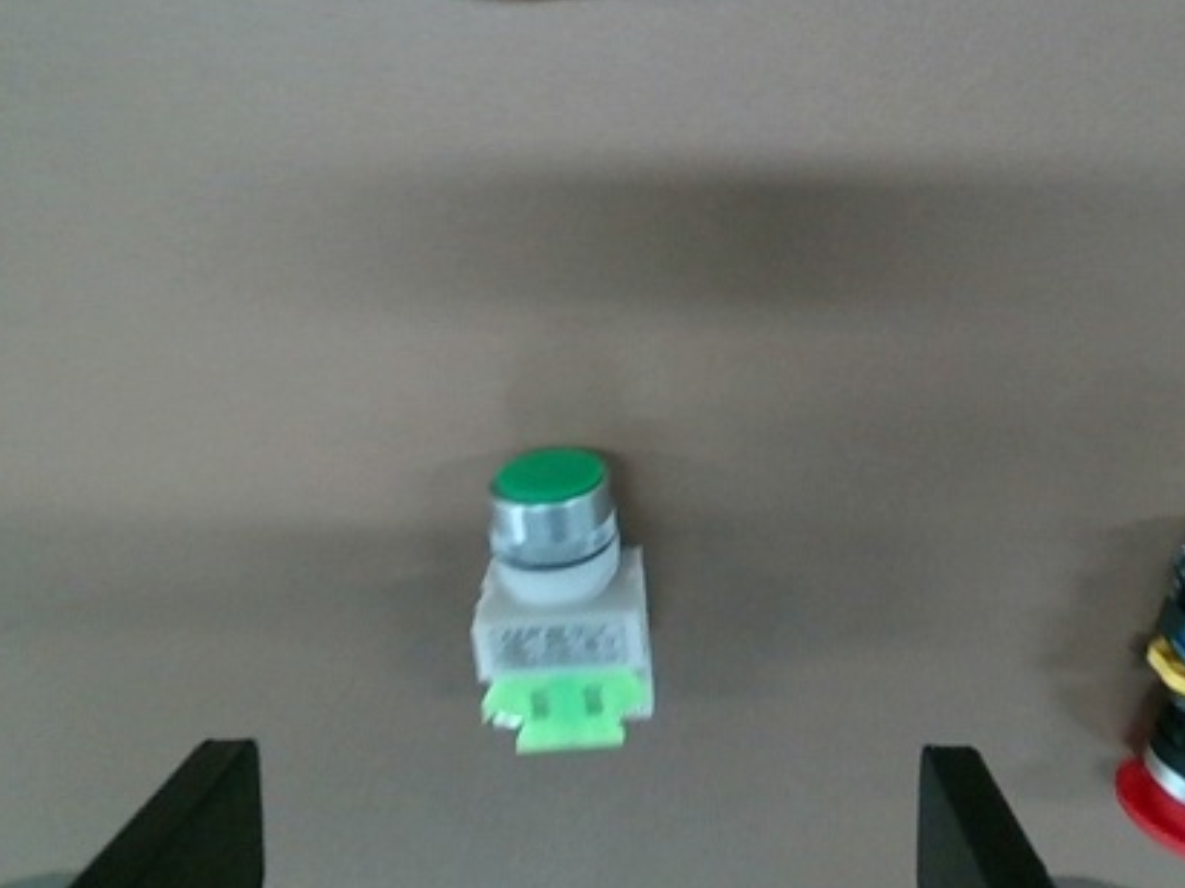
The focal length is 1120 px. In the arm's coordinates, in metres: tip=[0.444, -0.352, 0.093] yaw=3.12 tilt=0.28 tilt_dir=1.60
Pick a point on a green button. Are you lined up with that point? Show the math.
Green button: at (549, 477)
Where the gripper would land: (608, 498)
Offset right in the picture ≈ -0.012 m
Offset up in the picture ≈ 0.004 m
Picture right, in the arm's axes = (cos(yaw), sin(yaw)) = (cos(3.12), sin(3.12)) = (-1.000, 0.022)
Picture up, in the arm's axes = (-sin(yaw), cos(yaw)) = (-0.022, -1.000)
Move = offset right × picture right + offset up × picture up = -0.012 × (-1.000, 0.022) + 0.004 × (-0.022, -1.000) = (0.012, -0.004) m
Goal = tip + move = (0.444, -0.352) + (0.012, -0.004) = (0.456, -0.356) m
Distance to move = √(0.012² + (-0.004)²) = 0.013 m
Lined up (within 0.02 m)? 0.013 < 0.02, so yes
